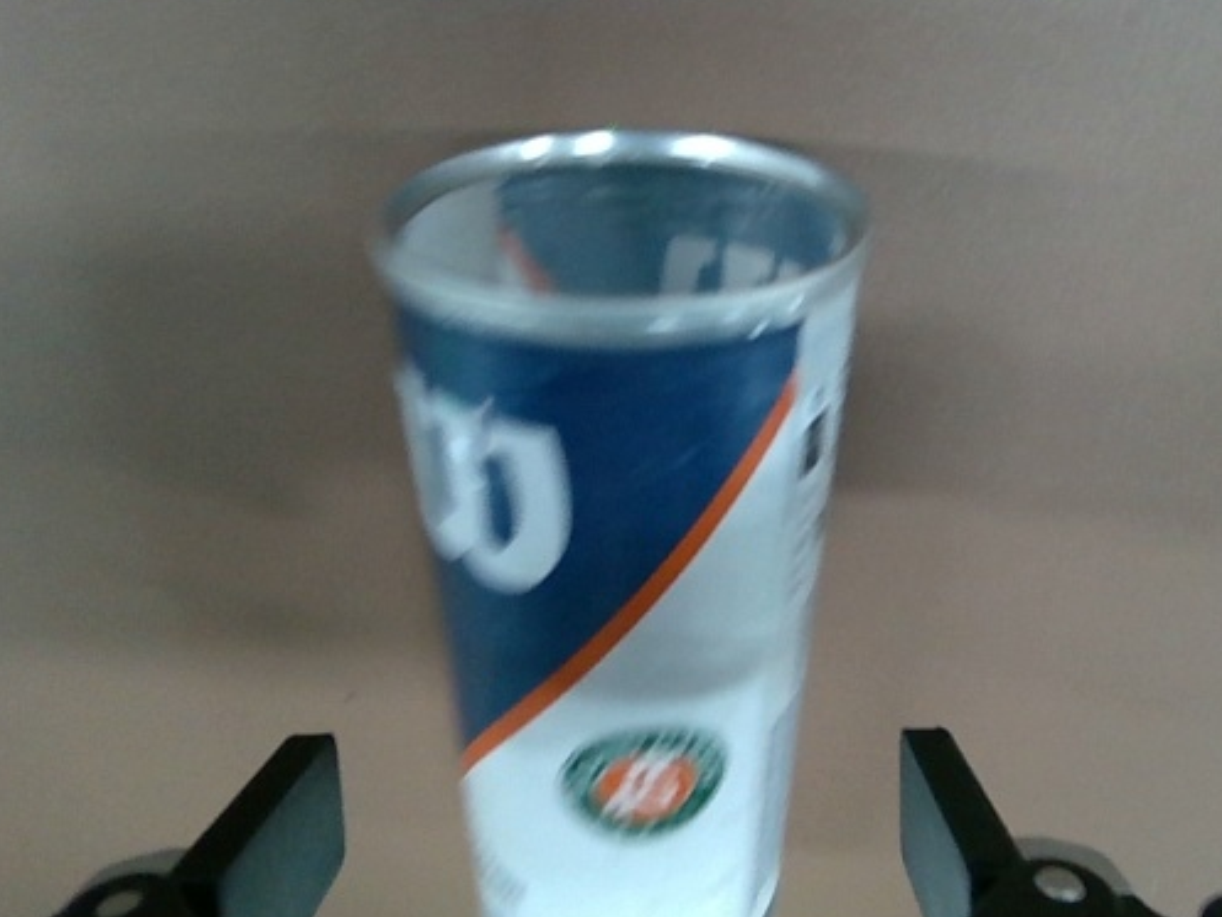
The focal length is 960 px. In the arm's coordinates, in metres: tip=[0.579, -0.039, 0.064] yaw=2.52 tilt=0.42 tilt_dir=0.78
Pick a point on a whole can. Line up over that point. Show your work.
Whole can: pixel (620, 660)
Spot straight below the gripper: (621, 745)
Gap right in the image ≈ 0.001 m
Gap up in the image ≈ 0.022 m
Image right, in the arm's axes = (cos(yaw), sin(yaw)) = (cos(2.52), sin(2.52)) = (-0.813, 0.582)
Image up, in the arm's axes = (-sin(yaw), cos(yaw)) = (-0.582, -0.813)
Move = gap right × image right + gap up × image up = 0.001 × (-0.813, 0.582) + 0.022 × (-0.582, -0.813) = (-0.014, -0.017) m
Target = tip + move = (0.579, -0.039) + (-0.014, -0.017) = (0.565, -0.056) m
Distance to move = √((-0.014)² + (-0.017)²) = 0.022 m
Lined up to begin with (within 0.02 m)? 0.022 ≥ 0.02, so no
